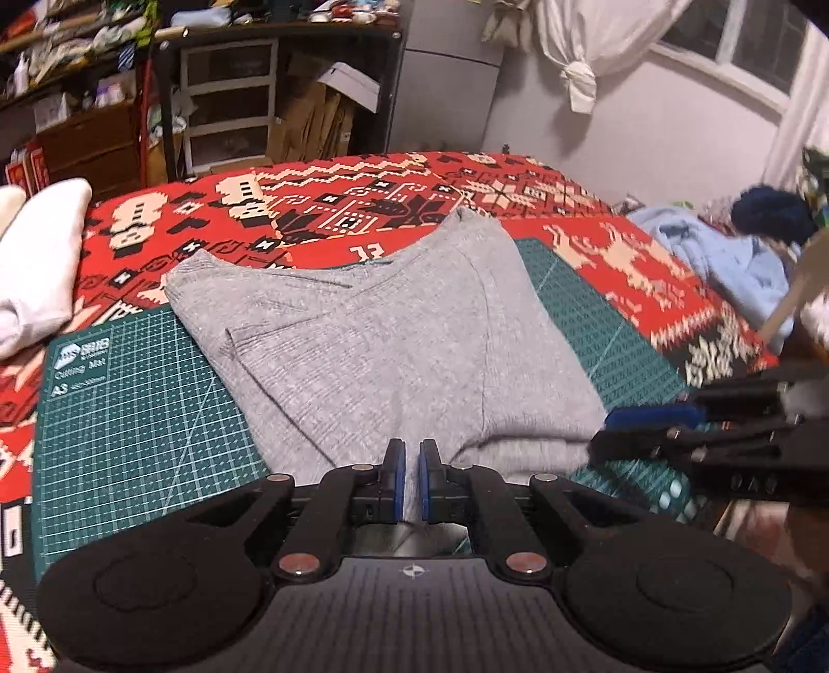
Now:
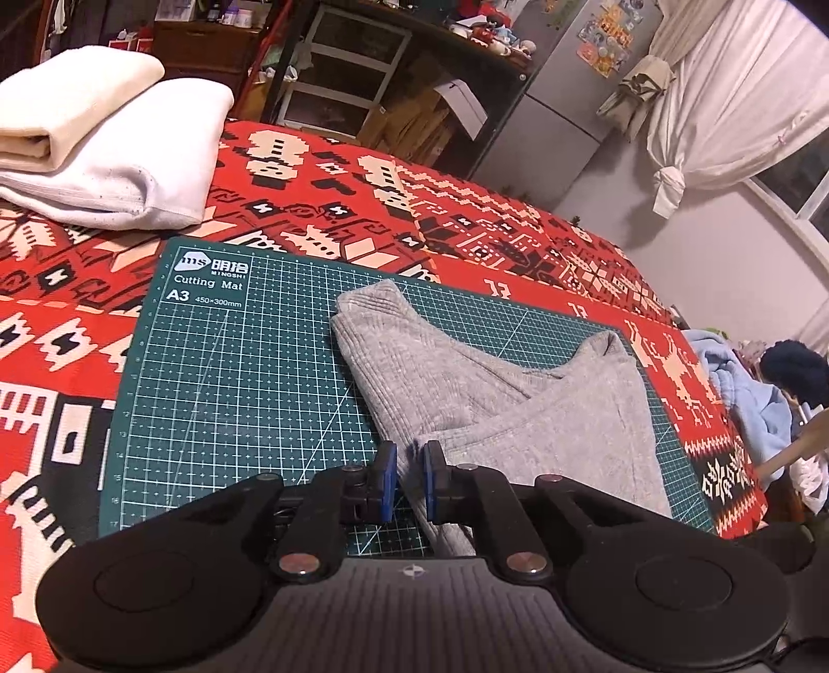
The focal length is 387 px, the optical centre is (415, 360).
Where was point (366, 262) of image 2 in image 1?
hidden
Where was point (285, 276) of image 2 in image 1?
[139, 334]
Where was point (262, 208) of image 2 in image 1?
[122, 278]
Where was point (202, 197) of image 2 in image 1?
[66, 294]
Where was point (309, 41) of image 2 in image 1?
[185, 86]
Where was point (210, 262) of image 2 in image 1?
[80, 349]
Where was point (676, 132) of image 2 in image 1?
[566, 27]
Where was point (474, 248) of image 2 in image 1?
[340, 221]
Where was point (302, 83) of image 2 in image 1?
[197, 127]
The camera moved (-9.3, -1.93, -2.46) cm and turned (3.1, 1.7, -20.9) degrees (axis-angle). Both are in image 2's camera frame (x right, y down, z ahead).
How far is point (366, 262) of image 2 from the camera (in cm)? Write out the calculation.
Match in image 1: hidden, so can't triangulate
Depth ≈ 28.5 cm
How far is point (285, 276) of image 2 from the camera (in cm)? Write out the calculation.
Match in image 1: (139, 334)
Lens distortion: too large to triangulate
Depth ≈ 23.4 cm
